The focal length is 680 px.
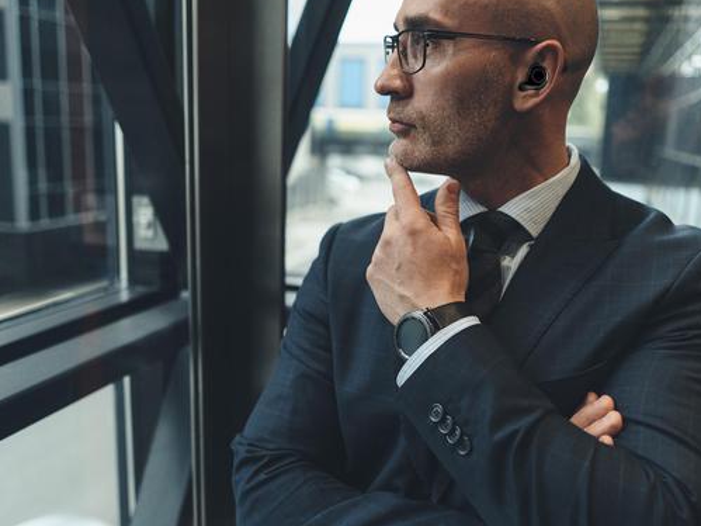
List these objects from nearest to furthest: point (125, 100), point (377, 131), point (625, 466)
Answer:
point (625, 466), point (125, 100), point (377, 131)

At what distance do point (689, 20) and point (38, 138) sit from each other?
1.57 metres

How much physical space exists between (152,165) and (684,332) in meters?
1.23

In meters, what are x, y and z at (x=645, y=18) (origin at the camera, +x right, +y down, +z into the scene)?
(0.65, -0.54, 1.52)

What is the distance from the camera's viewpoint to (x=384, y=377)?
0.98 metres

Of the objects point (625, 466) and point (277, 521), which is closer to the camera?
point (625, 466)

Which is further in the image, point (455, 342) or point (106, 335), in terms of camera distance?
point (106, 335)

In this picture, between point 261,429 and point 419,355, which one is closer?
point 419,355

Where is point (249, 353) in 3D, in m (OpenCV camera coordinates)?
(-0.26, 0.23, 1.76)

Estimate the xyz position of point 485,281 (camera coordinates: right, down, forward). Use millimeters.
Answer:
(187, 26, 952)

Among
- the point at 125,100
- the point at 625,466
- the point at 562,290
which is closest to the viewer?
the point at 625,466

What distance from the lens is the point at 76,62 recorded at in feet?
5.65

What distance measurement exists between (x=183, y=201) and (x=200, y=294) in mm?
247

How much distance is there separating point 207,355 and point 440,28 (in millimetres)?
1048

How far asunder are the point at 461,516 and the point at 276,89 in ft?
3.55

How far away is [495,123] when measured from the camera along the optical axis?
0.93m

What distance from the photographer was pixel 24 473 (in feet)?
5.43

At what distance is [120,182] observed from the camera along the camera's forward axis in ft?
6.17

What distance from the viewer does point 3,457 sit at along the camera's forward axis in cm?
153

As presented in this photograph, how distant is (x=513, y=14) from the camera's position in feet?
2.94

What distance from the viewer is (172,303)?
185cm

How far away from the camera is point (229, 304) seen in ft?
5.65

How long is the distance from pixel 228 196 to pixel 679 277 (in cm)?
110
